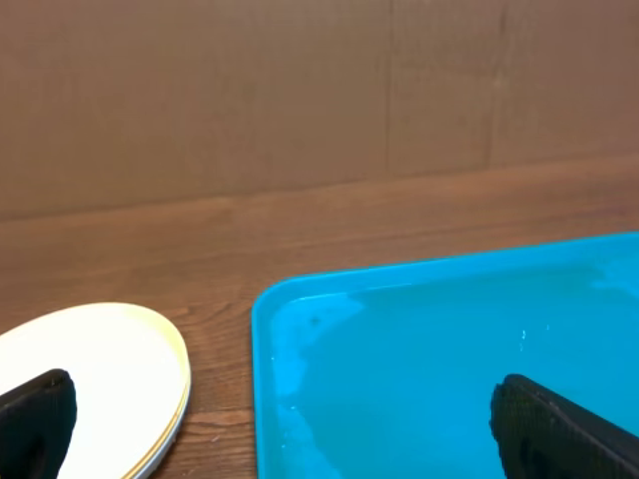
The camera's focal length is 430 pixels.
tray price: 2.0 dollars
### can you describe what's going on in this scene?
a blue tray and a round white plate-like item with a yellowish rim sit on a brown wood-look surface. a plain brown panel stands behind them, and two dark gripper fingers poke in from the lower corners.

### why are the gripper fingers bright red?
they aren't red, they're black.

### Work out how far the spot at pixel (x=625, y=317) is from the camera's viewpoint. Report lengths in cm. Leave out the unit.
35.2

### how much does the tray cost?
2.0 dollars

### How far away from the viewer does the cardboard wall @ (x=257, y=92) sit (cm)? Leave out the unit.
56.4

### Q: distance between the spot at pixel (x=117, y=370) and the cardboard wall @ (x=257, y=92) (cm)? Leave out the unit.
39.1

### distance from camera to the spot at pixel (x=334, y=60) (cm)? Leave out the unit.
55.7

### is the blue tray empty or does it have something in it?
the part of the blue tray in view looks empty.

